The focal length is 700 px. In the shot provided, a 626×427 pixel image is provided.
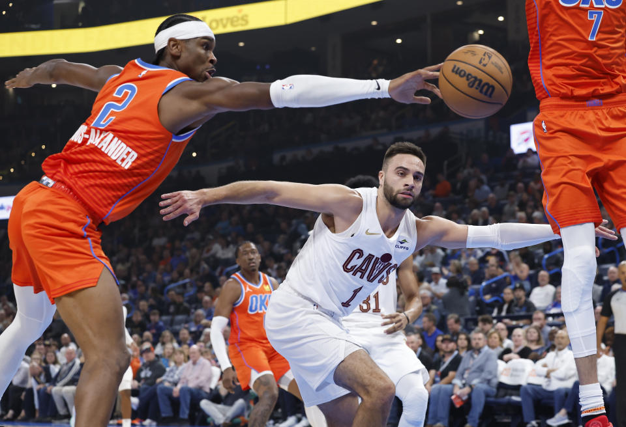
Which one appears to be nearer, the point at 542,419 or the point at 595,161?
the point at 595,161

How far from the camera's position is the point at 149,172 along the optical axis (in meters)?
3.62

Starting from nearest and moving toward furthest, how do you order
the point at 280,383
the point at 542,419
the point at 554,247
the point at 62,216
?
1. the point at 62,216
2. the point at 280,383
3. the point at 542,419
4. the point at 554,247

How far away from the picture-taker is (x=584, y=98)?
3781mm

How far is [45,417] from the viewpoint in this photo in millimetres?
14336

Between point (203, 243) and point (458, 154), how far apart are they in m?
8.07

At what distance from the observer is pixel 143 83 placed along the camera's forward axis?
366 cm

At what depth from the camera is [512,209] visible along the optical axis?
14.9 meters

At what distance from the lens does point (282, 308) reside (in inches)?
181

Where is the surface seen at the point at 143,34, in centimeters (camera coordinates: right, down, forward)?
(-528, -557, 2180)

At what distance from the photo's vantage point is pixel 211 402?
11.8 meters

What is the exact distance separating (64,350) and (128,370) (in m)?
5.79

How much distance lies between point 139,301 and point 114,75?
15736 mm

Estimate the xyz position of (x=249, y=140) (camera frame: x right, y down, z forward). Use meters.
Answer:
(-2.31, -2.64, 25.47)

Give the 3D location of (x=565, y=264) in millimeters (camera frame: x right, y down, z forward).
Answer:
(1296, 263, 3594)

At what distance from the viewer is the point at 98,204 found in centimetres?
355

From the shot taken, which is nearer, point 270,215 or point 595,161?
point 595,161

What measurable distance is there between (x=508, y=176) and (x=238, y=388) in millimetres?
9469

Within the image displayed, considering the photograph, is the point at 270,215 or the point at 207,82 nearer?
the point at 207,82

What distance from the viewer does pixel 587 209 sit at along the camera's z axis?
3.59 metres

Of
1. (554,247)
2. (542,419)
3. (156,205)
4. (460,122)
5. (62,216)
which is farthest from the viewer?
(156,205)

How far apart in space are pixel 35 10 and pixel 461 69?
884 inches

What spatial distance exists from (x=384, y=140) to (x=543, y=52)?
18790 mm
